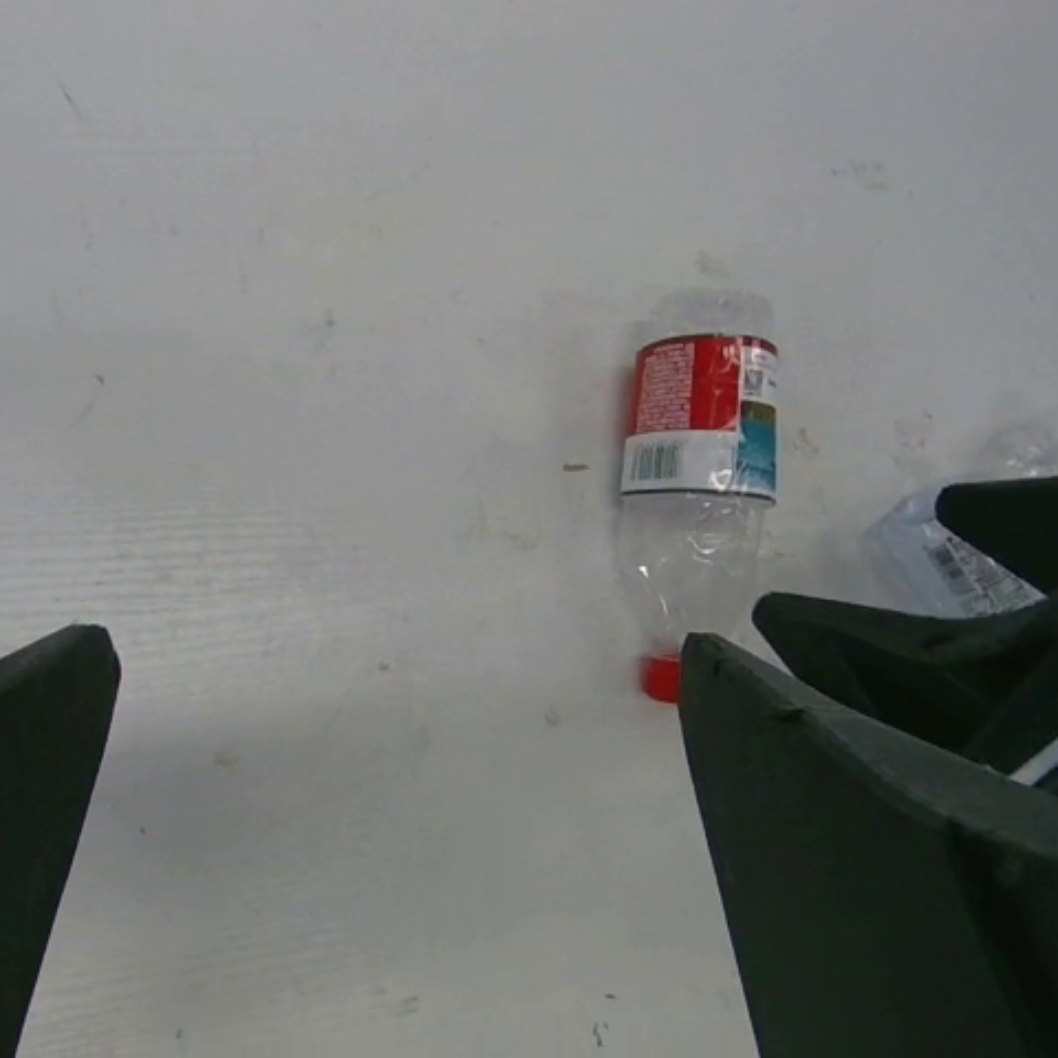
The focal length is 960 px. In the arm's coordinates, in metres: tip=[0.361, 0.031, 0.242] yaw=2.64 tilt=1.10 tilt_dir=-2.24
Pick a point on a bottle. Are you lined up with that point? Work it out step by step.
Bottle: at (695, 441)
Where the gripper would land, going straight down: (232, 690)
Gap right in the image: about 0.175 m
Gap up in the image: about 0.102 m
Image right, in the arm's axes = (cos(yaw), sin(yaw)) = (cos(2.64), sin(2.64)) = (-0.877, 0.481)
Image up, in the arm's axes = (-sin(yaw), cos(yaw)) = (-0.481, -0.877)
Move = gap right * image right + gap up * image up = 0.175 * (-0.877, 0.481) + 0.102 * (-0.481, -0.877) = (-0.203, -0.005) m
Target = tip + move = (0.361, 0.031) + (-0.203, -0.005) = (0.158, 0.026) m
Distance to move = sqrt((-0.203)^2 + (-0.005)^2) = 0.203 m
Lined up (within 0.02 m)? 0.203 >= 0.02, so no
